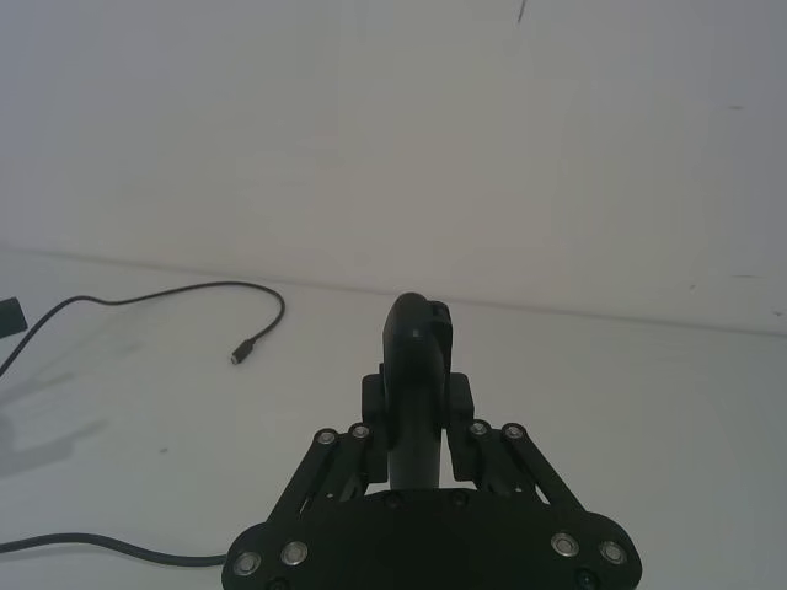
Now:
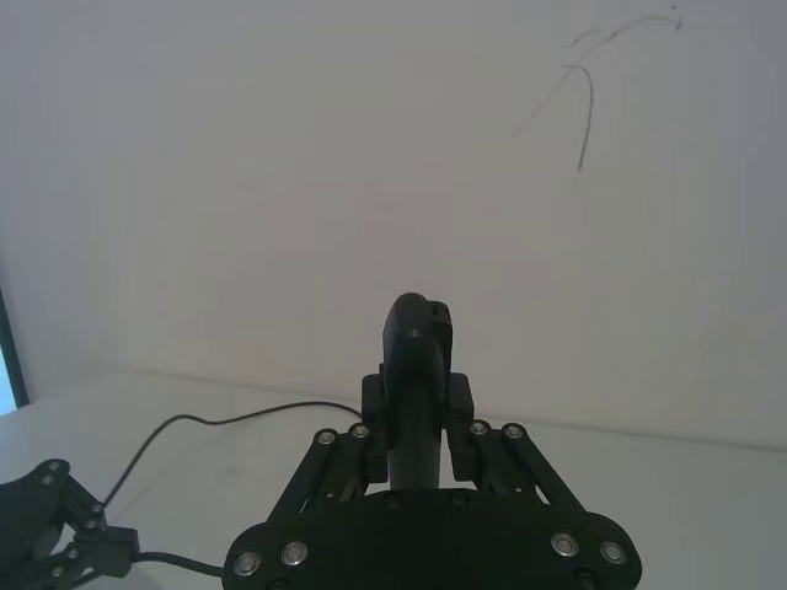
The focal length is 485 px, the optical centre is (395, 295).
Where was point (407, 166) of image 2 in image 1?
[324, 5]
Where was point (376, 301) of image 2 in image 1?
[293, 170]
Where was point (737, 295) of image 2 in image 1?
[663, 164]
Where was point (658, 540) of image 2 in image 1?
[568, 397]
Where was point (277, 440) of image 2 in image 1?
[186, 319]
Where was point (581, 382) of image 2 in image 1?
[505, 257]
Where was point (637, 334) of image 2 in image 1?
[564, 206]
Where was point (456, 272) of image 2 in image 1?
[380, 136]
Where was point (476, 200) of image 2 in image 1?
[402, 50]
